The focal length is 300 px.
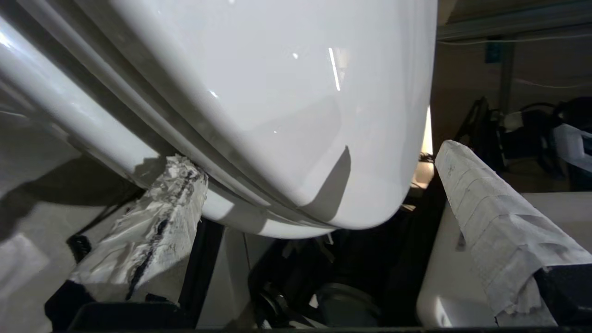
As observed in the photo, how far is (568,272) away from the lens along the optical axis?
0.068 metres

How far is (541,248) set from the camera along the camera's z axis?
0.074 metres
